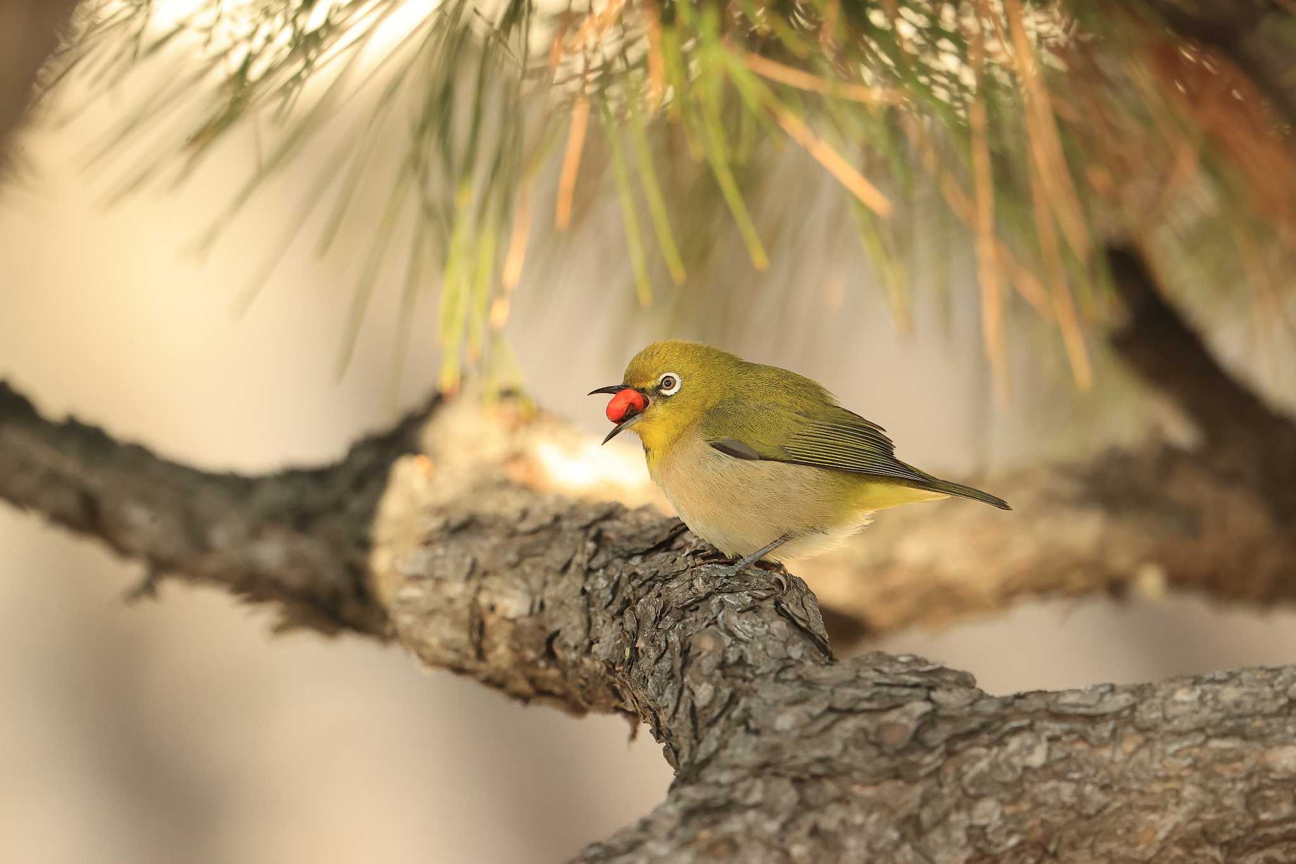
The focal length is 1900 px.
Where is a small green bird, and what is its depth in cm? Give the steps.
Pixel: (761, 452)
Edge pixels: (594, 390), (1006, 507)
Size in pixels = √((1006 − 594)² + (507 − 390)²) = 428 px
Real size ≈ 10.0 cm
Depth = focal length × real size ÷ size in pixels = 1900 × 10.0 ÷ 428 = 44.4 cm
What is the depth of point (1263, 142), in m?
0.49
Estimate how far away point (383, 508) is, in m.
0.49
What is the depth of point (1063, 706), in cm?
33.6
